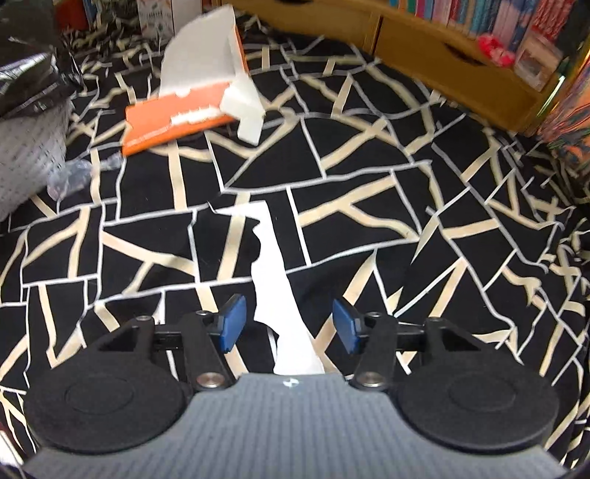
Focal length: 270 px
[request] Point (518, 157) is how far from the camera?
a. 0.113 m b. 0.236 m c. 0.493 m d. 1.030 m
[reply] b
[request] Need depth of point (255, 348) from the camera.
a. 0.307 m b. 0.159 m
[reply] b
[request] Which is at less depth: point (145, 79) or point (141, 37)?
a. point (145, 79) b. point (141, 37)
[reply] a
